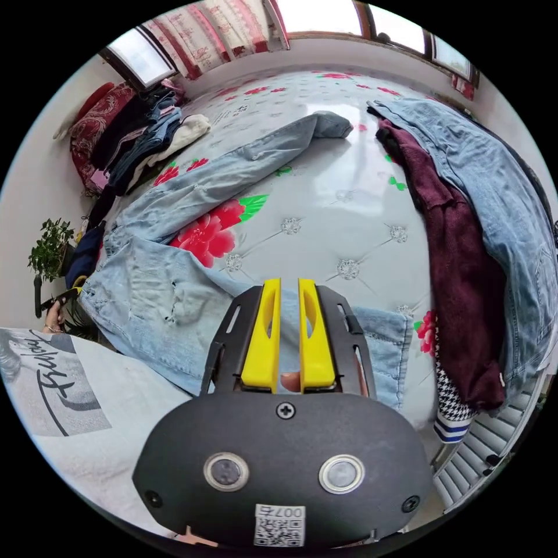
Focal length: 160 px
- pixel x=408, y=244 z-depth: 25.0 centimeters.
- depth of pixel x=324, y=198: 30.5 centimeters.
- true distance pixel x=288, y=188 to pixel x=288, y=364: 35.5 centimeters.
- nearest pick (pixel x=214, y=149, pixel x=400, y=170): Pixel x=400, y=170.
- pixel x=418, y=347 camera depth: 21.2 centimeters.
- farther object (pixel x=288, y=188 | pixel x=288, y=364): Pixel x=288, y=188.
